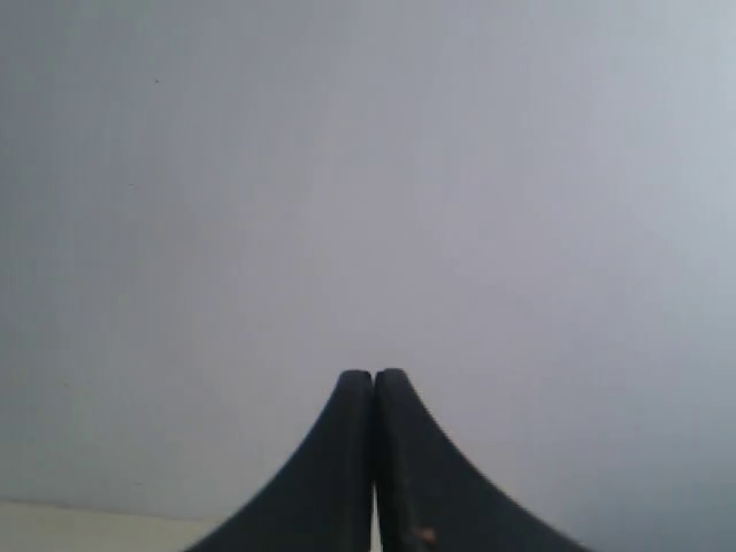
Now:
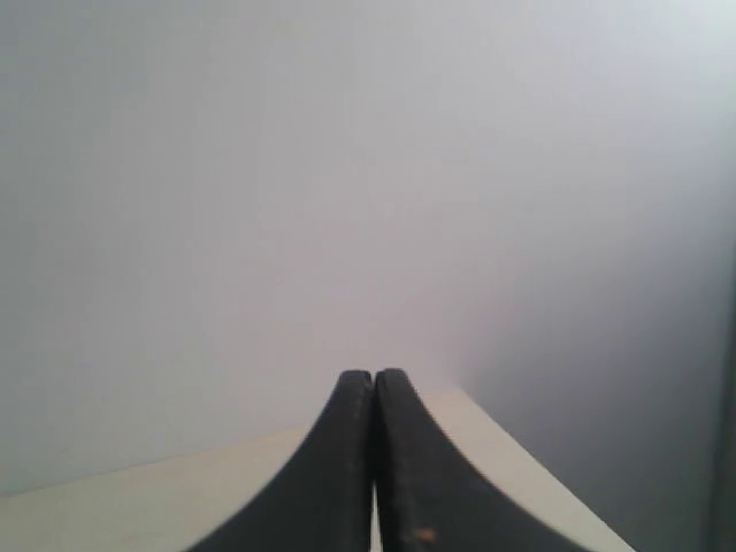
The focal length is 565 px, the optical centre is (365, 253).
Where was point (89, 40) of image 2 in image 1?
[282, 121]
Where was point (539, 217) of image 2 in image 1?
[676, 407]
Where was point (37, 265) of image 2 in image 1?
[166, 310]
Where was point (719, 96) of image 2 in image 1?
out of view
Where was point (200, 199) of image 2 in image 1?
[332, 291]
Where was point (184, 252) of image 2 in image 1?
[300, 336]
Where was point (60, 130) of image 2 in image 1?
[228, 195]
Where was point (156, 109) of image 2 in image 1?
[321, 198]
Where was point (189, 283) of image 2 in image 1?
[295, 367]
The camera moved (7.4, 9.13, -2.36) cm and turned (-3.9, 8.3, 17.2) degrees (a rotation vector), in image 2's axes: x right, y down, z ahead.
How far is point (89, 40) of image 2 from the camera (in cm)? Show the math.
In image 1: (282, 121)
Lens distortion: small
Corrected for the turn = (282, 121) rotated by (3.9, -8.3, -17.2) degrees = (151, 119)
Shift in y = 119 - 40 = 79 px
Pixels from centre = 119 - 253 = -134 px
Depth = (focal length * move down - pixels from centre * move ahead) / shift = (565 * 9.13 - (-134) * (-2.36)) / 79 = (5158.45 - 316.24) / 79 = 4842.21 / 79 = 61.3 cm
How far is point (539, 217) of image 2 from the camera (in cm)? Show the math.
In image 1: (676, 407)
Lens distortion: small
Corrected for the turn = (676, 407) rotated by (3.9, -8.3, -17.2) degrees = (598, 279)
Shift in y = 279 - 217 = 62 px
Pixels from centre = 279 - 253 = 26 px
Depth = (focal length * move down - pixels from centre * move ahead) / shift = (565 * 9.13 - 26 * (-2.36)) / 62 = (5158.45 - (-61.36)) / 62 = 5219.81 / 62 = 84.2 cm
